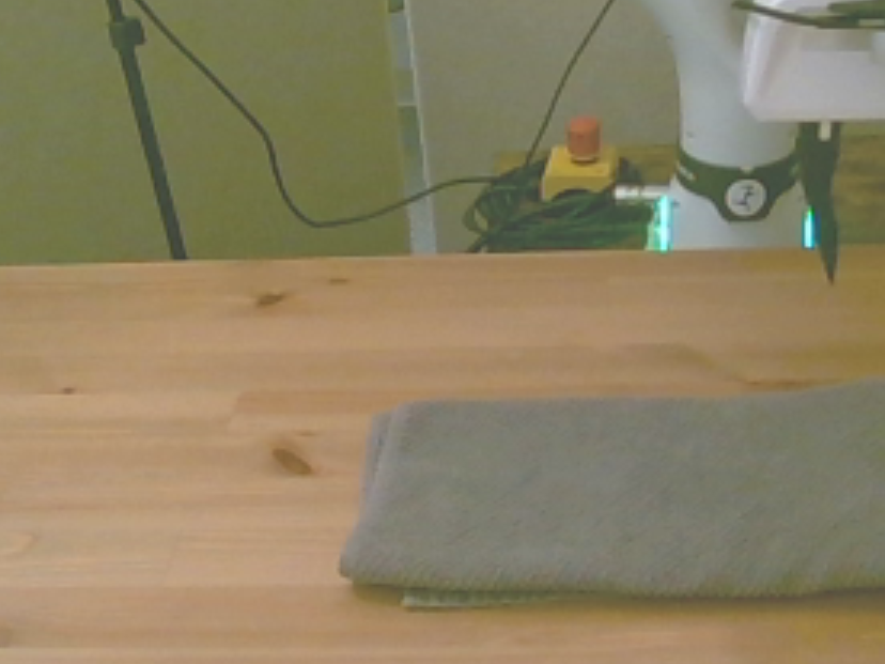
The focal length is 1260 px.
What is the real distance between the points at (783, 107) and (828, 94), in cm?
2.5
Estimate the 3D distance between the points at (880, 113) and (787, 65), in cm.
5.9
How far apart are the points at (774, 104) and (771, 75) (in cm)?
1.6
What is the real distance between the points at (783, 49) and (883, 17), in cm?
5.4
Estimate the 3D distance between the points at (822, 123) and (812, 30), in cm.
5.3
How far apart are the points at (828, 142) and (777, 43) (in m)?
0.068
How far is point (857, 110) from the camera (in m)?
0.687
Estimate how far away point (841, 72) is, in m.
0.678
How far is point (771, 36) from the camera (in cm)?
66.5
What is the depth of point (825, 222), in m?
0.723
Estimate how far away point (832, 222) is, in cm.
72.3
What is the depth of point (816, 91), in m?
0.682
